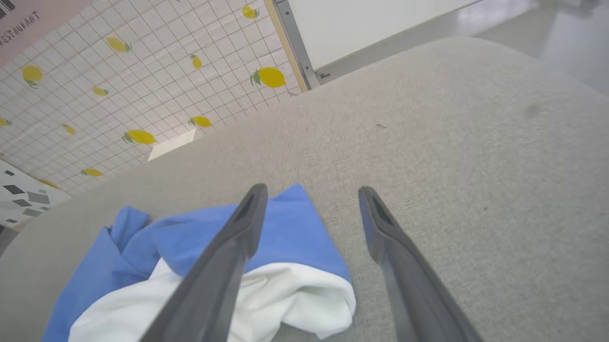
Prompt: Which is farther out, the point at (73, 27) or the point at (420, 36)?
Response: The point at (420, 36)

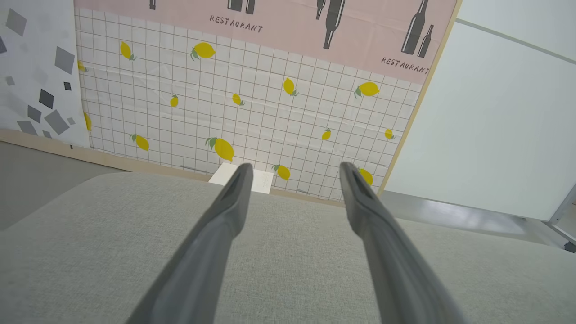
Prompt: Which is farther out, the point at (488, 126) or the point at (172, 218)?
Response: The point at (488, 126)

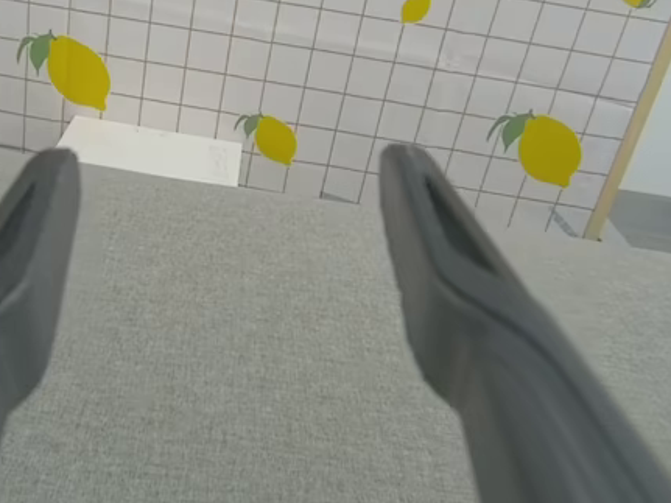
Prompt: Which is farther out, the point at (667, 408) or the point at (341, 56)?
Response: The point at (341, 56)

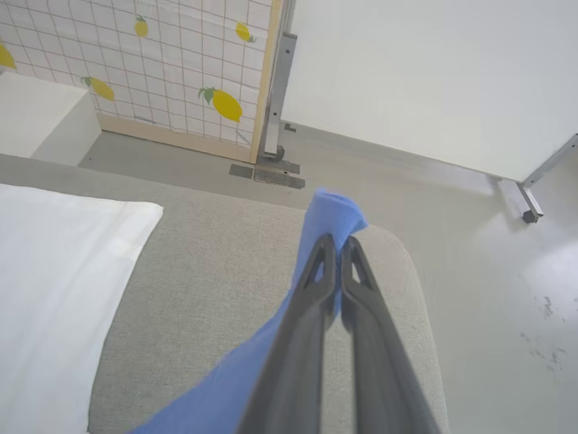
Prompt: Which is farther out, the point at (134, 163) or the point at (163, 339)?
Response: The point at (134, 163)

